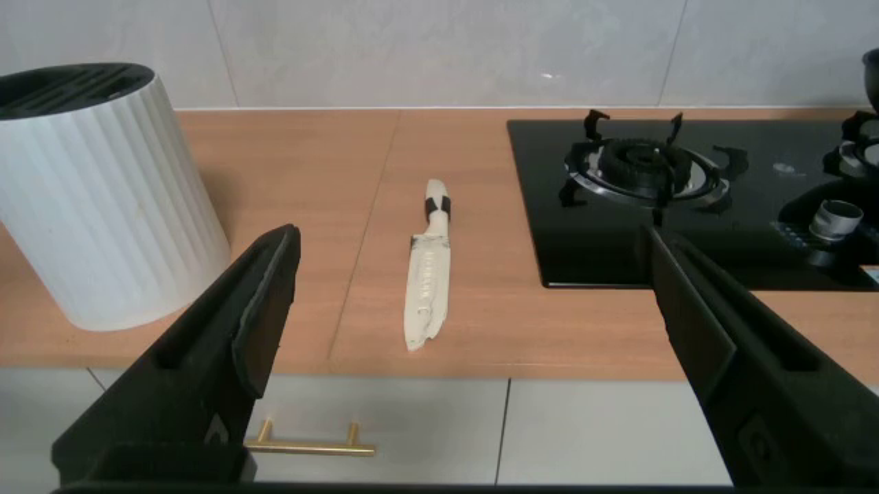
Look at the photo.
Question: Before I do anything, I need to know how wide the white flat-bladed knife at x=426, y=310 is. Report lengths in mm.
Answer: 38 mm

